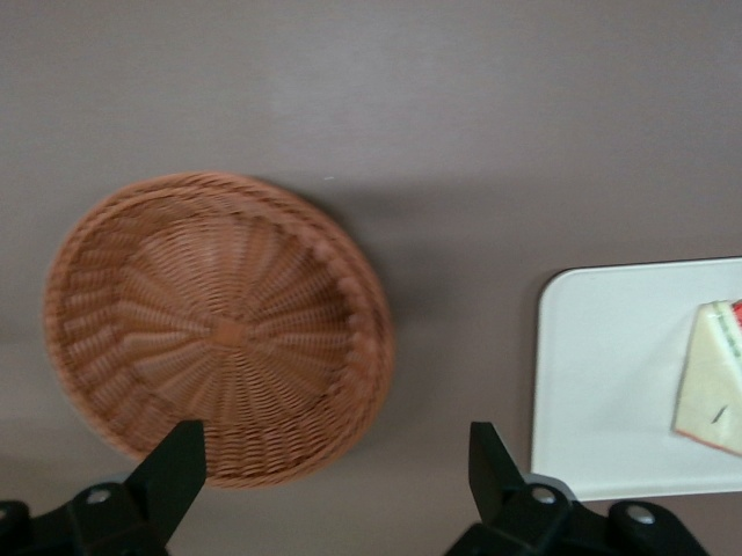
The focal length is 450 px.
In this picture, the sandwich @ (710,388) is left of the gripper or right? Right.
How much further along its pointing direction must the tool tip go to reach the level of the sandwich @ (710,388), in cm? ~25.0 cm.
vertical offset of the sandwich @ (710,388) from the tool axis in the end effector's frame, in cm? Down: 9.0 cm.
